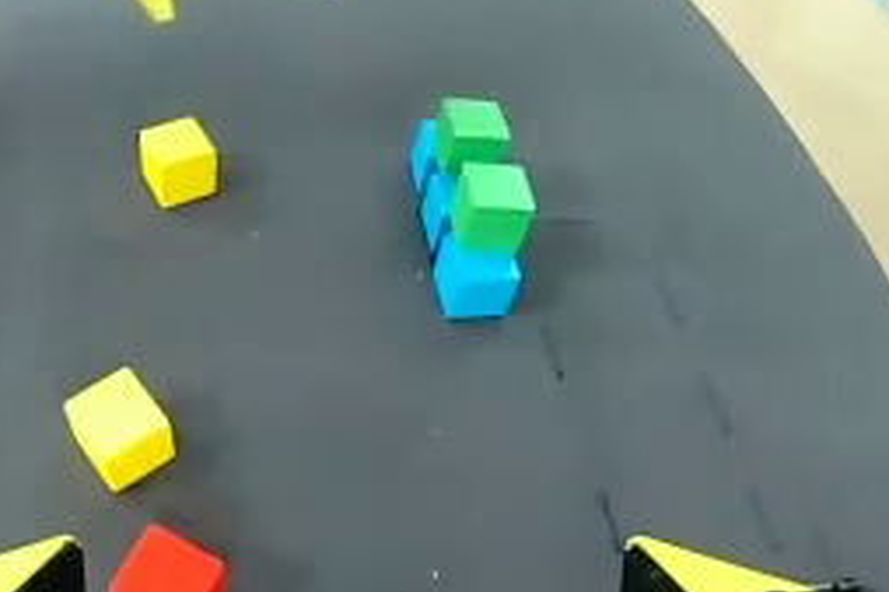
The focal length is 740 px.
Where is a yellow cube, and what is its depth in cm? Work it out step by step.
Pixel: (120, 422)
Opposite edges: (95, 386), (147, 470)
Size in pixels = √((147 − 95)² + (470 − 386)²) = 99 px
True size ≈ 3.7 cm
Depth = focal length × true size / size in pixels = 740 × 3.7 / 99 = 27.7 cm
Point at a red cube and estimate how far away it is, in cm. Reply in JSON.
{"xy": [166, 586], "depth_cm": 22.3}
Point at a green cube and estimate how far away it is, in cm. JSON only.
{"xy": [491, 211], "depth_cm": 32.3}
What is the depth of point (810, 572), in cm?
28.9
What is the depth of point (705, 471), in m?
0.319
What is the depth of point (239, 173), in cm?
39.4
